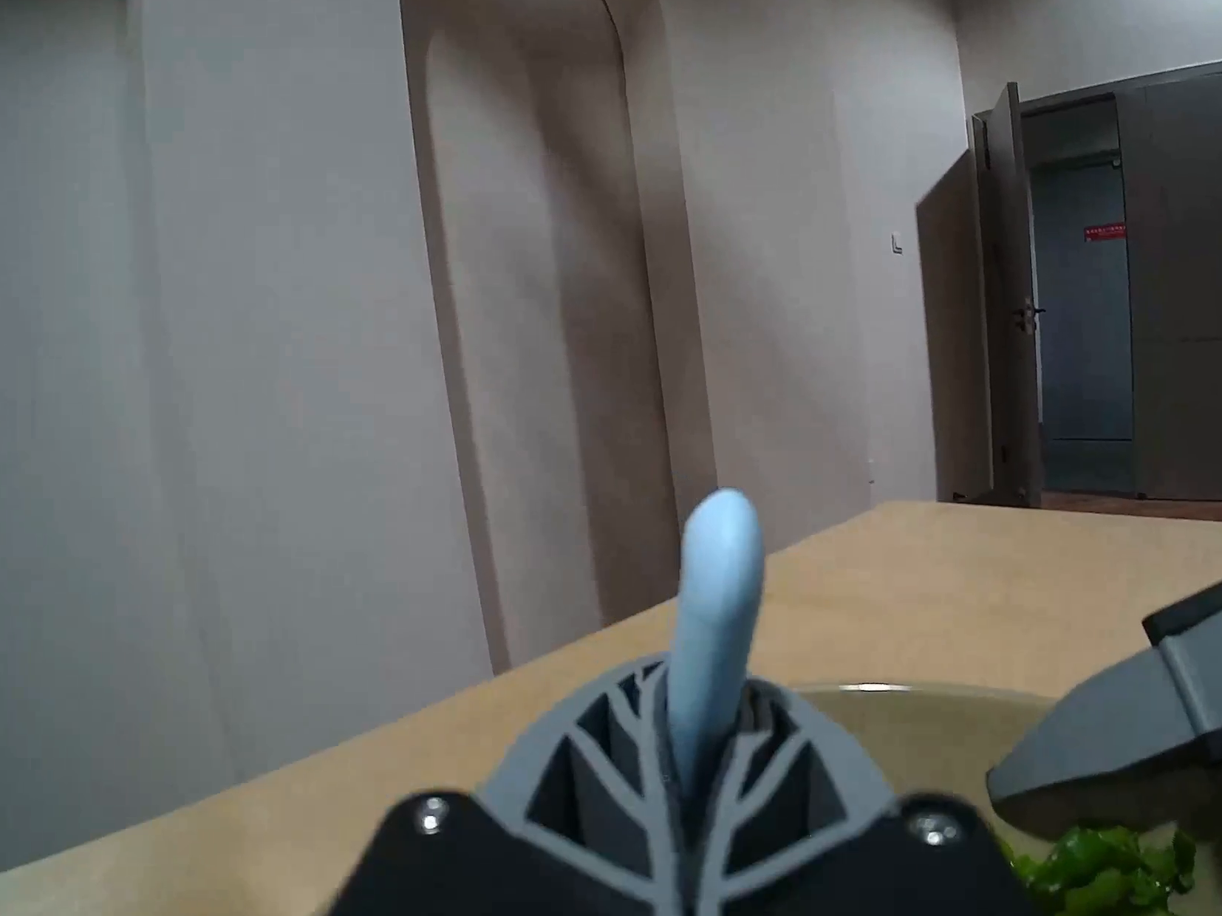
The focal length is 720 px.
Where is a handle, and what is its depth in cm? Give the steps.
Location: (717, 591)
Edge pixels: (669, 650), (748, 660)
Span in pixels = √((748 − 669)² + (660 − 650)²) = 80 px
Physical span ≈ 1.1 cm
Depth = focal length × physical span / span in pixels = 720 × 1.1 / 80 = 9.9 cm
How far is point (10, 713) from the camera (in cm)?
99.0
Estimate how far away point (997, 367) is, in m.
4.04
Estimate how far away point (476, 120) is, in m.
1.69
